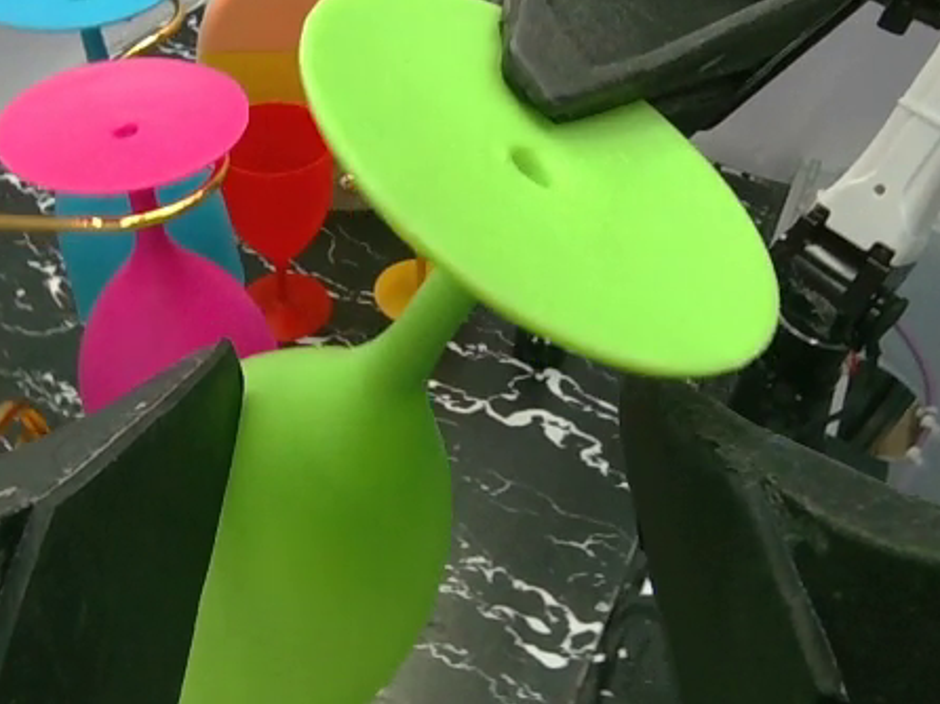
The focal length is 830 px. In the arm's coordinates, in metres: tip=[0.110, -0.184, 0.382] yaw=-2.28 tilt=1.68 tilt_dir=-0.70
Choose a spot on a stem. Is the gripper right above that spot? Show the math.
Stem: pixel (412, 346)
Spot straight below the gripper: (425, 367)
Error right in the picture ≈ -0.003 m
Error up in the picture ≈ -0.009 m, after correcting for the viewing angle (in raw pixels, the point is above the landing spot)
Picture right, in the arm's axes = (cos(yaw), sin(yaw)) = (cos(-2.28), sin(-2.28)) = (-0.651, -0.759)
Picture up, in the arm's axes = (-sin(yaw), cos(yaw)) = (0.759, -0.651)
Move = error right × picture right + error up × picture up = -0.003 × (-0.651, -0.759) + (-0.009) × (0.759, -0.651) = (-0.005, 0.008) m
Target = tip + move = (0.110, -0.184) + (-0.005, 0.008) = (0.105, -0.176) m
Length of the move = √((-0.005)² + 0.008²) = 0.009 m
Lined up (within 0.02 m)? 0.009 < 0.02, so yes
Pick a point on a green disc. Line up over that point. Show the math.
Green disc: pixel (593, 226)
Spot straight below the gripper: (425, 367)
Error right in the picture ≈ 0.019 m
Error up in the picture ≈ -0.013 m, after correcting for the viewing angle (in raw pixels, the point is above the landing spot)
Picture right, in the arm's axes = (cos(yaw), sin(yaw)) = (cos(-2.28), sin(-2.28)) = (-0.651, -0.759)
Picture up, in the arm's axes = (-sin(yaw), cos(yaw)) = (0.759, -0.651)
Move = error right × picture right + error up × picture up = 0.019 × (-0.651, -0.759) + (-0.013) × (0.759, -0.651) = (-0.022, -0.006) m
Target = tip + move = (0.110, -0.184) + (-0.022, -0.006) = (0.088, -0.190) m
Length of the move = √((-0.022)² + (-0.006)²) = 0.023 m
Lined up to begin with (within 0.02 m)? 0.023 ≥ 0.02, so no
